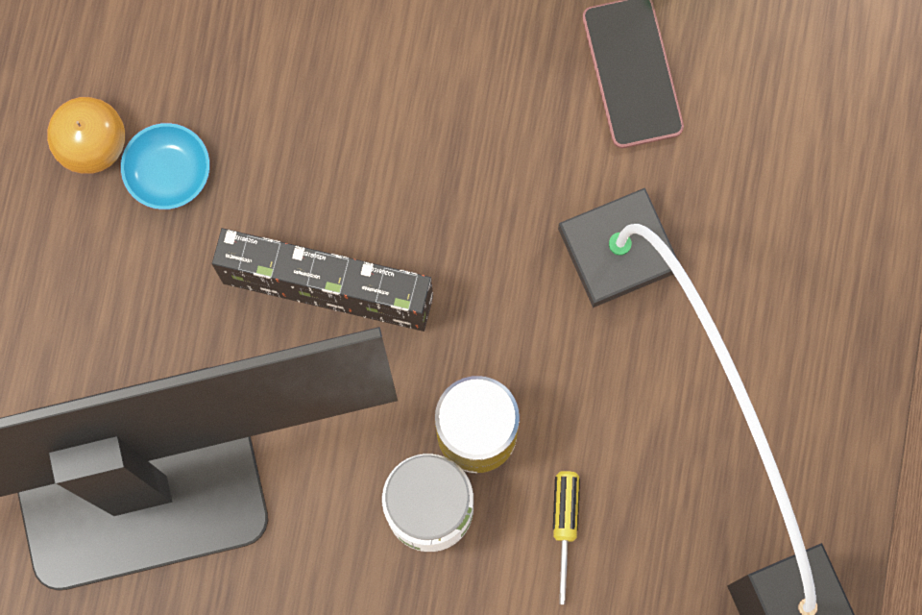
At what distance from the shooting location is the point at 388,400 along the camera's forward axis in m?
1.803

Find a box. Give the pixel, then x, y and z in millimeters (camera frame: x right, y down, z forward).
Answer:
(323, 280), at (-124, -25, 1863)

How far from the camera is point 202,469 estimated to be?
6.266 ft

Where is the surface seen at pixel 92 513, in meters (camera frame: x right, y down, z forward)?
(-0.338, 0.189, 1.903)

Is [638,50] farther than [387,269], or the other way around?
[638,50]

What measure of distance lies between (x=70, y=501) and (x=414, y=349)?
34.6 cm

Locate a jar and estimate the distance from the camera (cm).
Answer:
(428,503), 180.9 cm

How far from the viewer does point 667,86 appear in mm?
1980

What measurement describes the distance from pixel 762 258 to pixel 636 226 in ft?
0.608

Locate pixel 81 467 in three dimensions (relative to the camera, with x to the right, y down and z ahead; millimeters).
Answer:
(-301, 127, 1640)

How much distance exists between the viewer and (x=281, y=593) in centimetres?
189.7

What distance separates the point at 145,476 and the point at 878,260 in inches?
28.14

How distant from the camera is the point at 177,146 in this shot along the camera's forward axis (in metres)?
1.976

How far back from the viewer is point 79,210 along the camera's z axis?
1.969 metres

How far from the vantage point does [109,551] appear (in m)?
1.896

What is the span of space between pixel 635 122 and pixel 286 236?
349mm

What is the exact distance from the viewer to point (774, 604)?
1.739m
